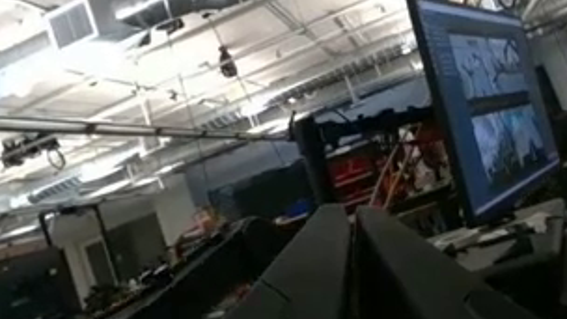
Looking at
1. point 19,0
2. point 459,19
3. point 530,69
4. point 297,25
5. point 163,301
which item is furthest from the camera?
point 297,25

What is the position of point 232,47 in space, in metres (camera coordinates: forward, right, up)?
(5.230, -0.445, 0.978)

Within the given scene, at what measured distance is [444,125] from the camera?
1.030 metres

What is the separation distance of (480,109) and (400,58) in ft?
13.990

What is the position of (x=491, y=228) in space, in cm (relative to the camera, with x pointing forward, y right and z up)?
(142.6, 49.1, -16.2)

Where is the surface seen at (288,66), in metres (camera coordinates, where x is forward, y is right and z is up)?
(5.335, 0.042, 0.832)

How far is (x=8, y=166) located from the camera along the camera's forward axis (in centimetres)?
521.6

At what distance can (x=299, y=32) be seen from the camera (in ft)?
17.457

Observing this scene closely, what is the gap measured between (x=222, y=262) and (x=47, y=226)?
508.1 cm

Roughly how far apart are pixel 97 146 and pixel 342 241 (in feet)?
17.933

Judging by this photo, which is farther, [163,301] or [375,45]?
[375,45]

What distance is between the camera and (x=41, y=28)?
4.016 m

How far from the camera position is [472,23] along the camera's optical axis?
1.257m

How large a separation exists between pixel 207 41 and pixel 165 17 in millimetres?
1142

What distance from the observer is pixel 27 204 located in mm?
5183

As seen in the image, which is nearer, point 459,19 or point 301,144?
point 459,19

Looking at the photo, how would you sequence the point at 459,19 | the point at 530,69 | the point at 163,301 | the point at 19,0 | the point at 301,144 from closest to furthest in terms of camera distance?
the point at 163,301 < the point at 459,19 < the point at 301,144 < the point at 530,69 < the point at 19,0

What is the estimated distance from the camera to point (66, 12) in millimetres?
3898

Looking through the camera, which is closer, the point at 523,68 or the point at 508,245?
the point at 508,245

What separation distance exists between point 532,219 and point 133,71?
170.93 inches

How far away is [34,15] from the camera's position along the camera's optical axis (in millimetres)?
3925

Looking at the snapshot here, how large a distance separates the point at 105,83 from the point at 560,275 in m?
4.562

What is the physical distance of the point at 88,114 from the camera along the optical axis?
5047 mm
